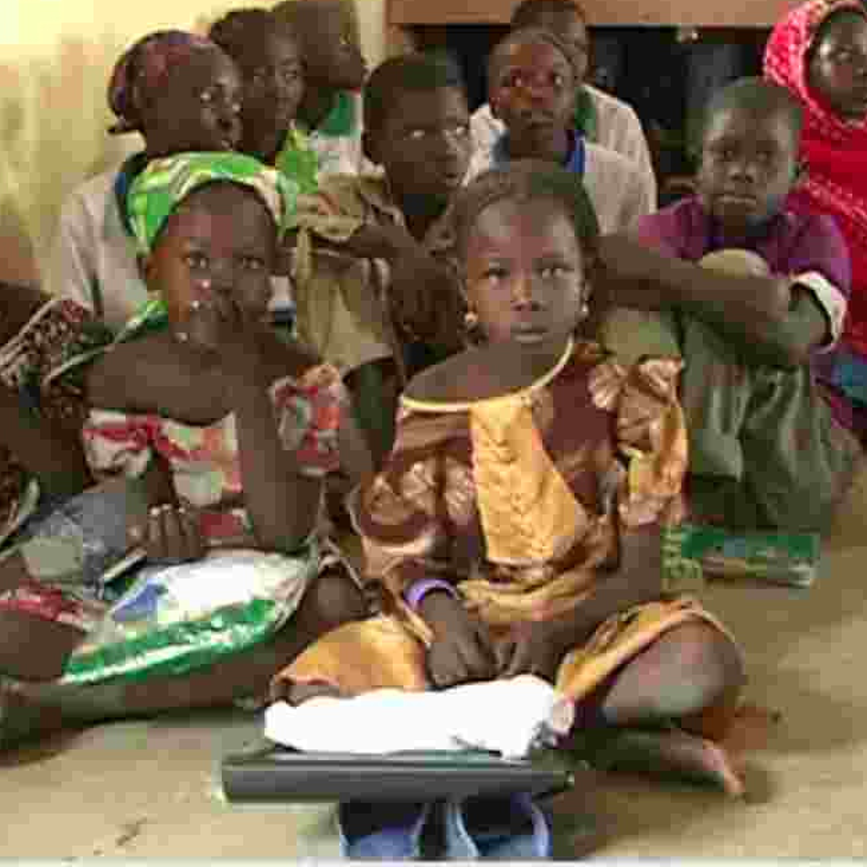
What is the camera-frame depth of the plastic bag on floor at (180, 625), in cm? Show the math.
Edge pixels: (60, 683), (335, 556)
Actual span parallel to the image plane ≈ 31.6 cm
Apparent span = √((335 − 60)² + (683 − 556)²) = 303 px
Focal length ≈ 1980 px
Depth = focal length × actual span ÷ apparent span = 1980 × 31.6 ÷ 303 = 206.5 cm
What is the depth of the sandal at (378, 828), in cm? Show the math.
Edge pixels: (340, 831), (427, 831)
Actual span parallel to the image plane ≈ 7.7 cm
Apparent span = 427 − 340 = 87 px
Depth = focal length × actual span ÷ apparent span = 1980 × 7.7 ÷ 87 = 175.2 cm
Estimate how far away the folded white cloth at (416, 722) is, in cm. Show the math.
Edge pixels: (263, 717), (572, 717)
Actual span parallel to the image plane ≈ 27.6 cm
Apparent span = 572 − 263 = 309 px
Depth = focal length × actual span ÷ apparent span = 1980 × 27.6 ÷ 309 = 176.9 cm
